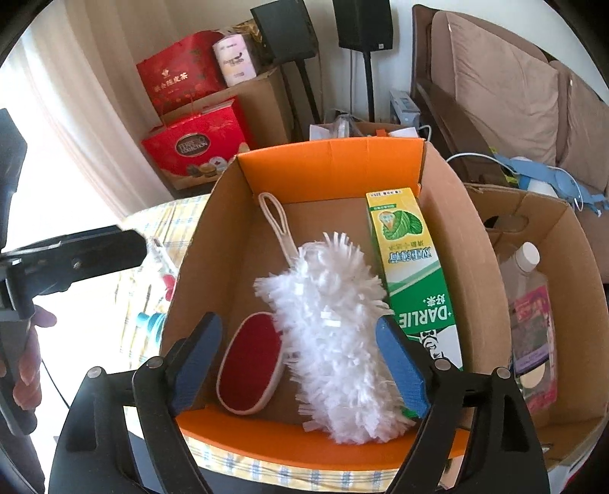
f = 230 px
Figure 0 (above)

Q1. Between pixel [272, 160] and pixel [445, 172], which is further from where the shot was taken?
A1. Pixel [272, 160].

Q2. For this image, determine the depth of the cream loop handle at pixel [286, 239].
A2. 26.1cm.

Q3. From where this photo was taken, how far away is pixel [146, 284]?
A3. 30.7cm.

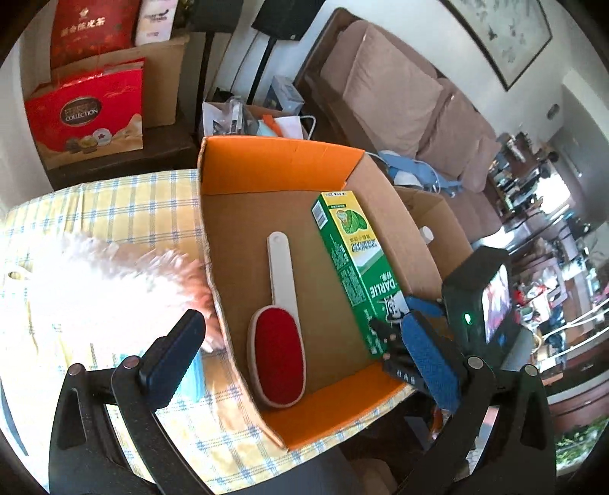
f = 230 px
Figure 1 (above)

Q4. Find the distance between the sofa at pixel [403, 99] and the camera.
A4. 75.4cm.

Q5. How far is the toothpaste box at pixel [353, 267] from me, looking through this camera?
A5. 28.0cm.

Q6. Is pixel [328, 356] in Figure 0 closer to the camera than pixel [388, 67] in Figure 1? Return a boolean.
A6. True

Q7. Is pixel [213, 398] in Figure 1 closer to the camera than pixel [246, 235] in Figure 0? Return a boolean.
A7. True

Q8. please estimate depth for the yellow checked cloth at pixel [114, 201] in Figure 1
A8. 22.7cm.

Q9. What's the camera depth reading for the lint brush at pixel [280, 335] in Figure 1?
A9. 22.4cm.

